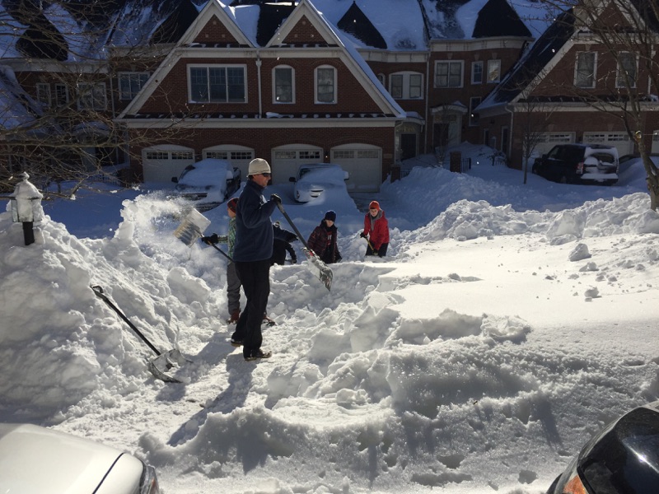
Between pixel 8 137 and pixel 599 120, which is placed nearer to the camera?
pixel 8 137

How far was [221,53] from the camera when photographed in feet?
78.4

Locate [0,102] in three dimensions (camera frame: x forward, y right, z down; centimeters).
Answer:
(1329, -791, -347)

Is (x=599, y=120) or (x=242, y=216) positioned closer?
(x=242, y=216)

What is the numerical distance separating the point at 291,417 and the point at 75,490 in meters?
2.13

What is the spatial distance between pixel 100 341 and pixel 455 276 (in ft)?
14.7

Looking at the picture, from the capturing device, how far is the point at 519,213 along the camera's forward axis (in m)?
14.1

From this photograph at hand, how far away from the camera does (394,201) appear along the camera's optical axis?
22562 millimetres

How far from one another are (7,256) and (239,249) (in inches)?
85.9

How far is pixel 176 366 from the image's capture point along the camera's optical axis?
5.88 metres

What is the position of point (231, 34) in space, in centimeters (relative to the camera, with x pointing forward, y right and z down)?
(2380, -420, -917)

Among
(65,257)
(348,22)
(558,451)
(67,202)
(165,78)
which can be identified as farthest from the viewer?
(348,22)

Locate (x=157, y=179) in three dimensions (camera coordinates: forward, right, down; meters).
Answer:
(24.58, -7.64, -3.02)

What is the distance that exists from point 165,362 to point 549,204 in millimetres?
16499

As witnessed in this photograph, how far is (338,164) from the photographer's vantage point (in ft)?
82.5

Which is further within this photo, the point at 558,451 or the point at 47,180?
the point at 47,180

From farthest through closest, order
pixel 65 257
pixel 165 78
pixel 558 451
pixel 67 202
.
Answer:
pixel 165 78
pixel 67 202
pixel 65 257
pixel 558 451

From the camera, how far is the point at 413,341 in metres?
4.97

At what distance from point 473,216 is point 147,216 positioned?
26.4ft

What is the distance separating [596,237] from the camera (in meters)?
9.51

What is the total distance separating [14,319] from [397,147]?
2721 centimetres

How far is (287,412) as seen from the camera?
4520mm

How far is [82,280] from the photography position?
5.55 metres
